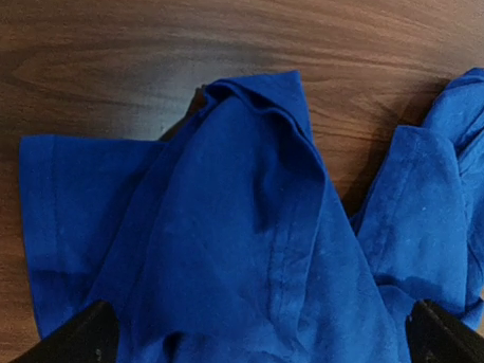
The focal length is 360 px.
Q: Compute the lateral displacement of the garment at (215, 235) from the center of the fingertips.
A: left by 2.0 cm
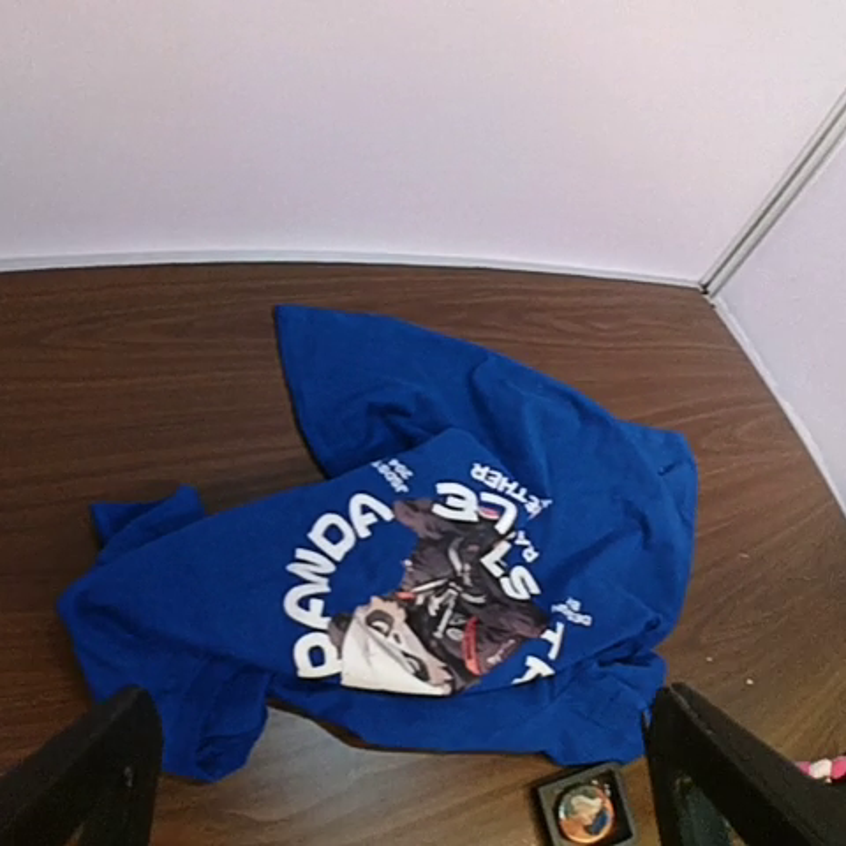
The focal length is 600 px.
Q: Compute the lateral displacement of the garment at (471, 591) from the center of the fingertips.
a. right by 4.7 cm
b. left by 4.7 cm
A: a. right by 4.7 cm
